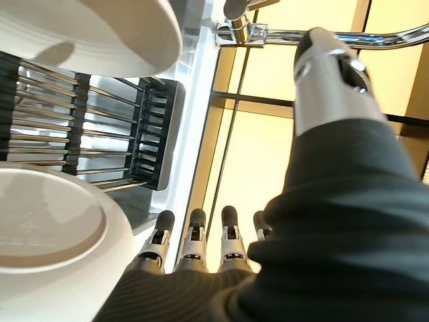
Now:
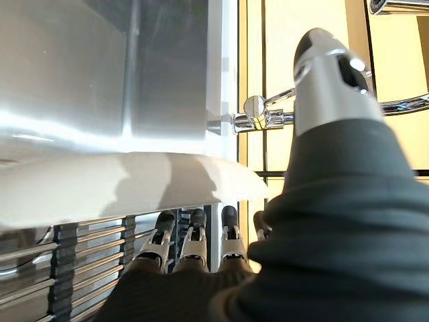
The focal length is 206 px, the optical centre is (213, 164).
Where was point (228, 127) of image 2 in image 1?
[208, 33]
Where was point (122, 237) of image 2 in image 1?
[72, 103]
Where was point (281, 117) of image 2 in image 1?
[263, 34]
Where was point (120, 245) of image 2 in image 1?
[70, 108]
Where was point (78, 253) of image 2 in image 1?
[20, 92]
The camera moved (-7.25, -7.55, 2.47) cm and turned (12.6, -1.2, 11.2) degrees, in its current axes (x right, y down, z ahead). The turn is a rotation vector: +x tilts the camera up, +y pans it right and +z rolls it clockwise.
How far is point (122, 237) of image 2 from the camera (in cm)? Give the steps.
In image 1: (72, 103)
Lens distortion: small
With the camera's turn undone = (72, 103) rotated by (-12.6, 1.2, -11.2) degrees = (77, 177)
Shift in y = 177 − 237 = -60 px
Pixels from centre = 177 − 164 = 13 px
Depth = (focal length × move down − pixels from centre × move ahead) / shift = (206 × (-7.55) − 13 × 2.47) / (-60) = (-1555.3 − 32.11) / (-60) = -1587.41 / (-60) = 26.5 cm
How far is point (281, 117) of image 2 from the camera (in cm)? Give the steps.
In image 1: (263, 34)
Lens distortion: small
With the camera's turn undone = (263, 34) rotated by (-12.6, 1.2, -11.2) degrees = (243, 83)
Shift in x = 243 − 281 = -38 px
Pixels from centre = 243 − 213 = 30 px
Depth = (focal length × move right − pixels from centre × move ahead) / shift = (206 × (-7.25) − 30 × 2.47) / (-38) = (-1493.5 − 74.1) / (-38) = -1567.6 / (-38) = 41.3 cm
